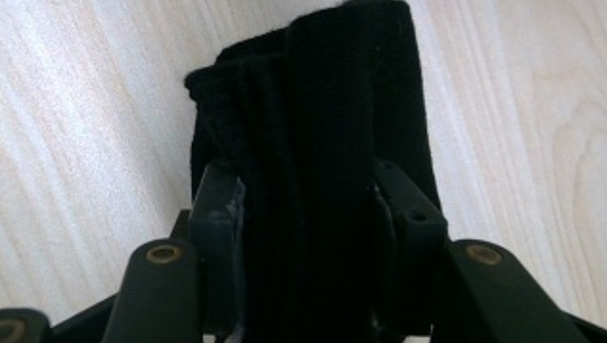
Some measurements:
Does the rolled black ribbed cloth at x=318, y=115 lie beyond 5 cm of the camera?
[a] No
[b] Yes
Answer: [b] Yes
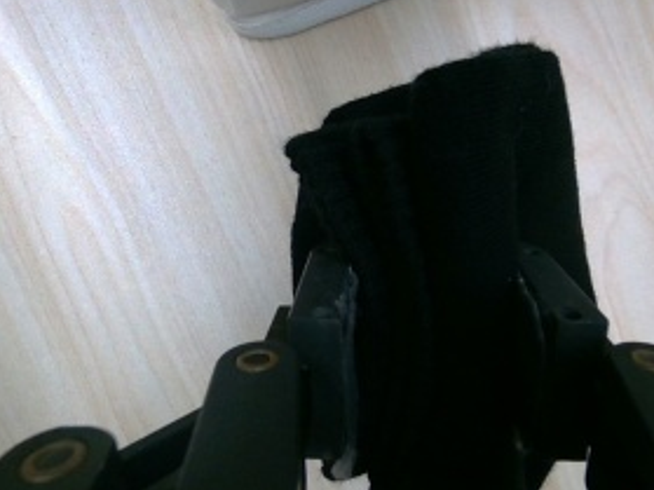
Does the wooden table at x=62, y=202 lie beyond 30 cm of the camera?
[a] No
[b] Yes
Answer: [a] No
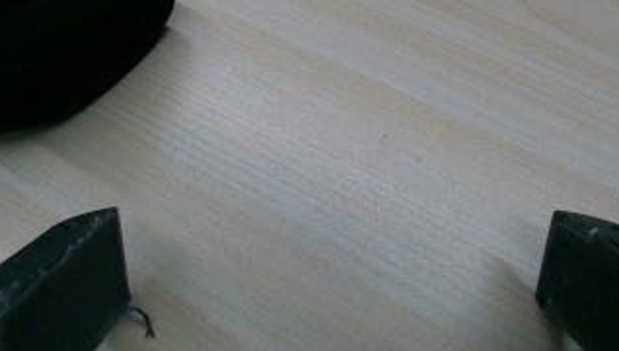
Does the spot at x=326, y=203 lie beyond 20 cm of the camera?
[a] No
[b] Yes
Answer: [a] No
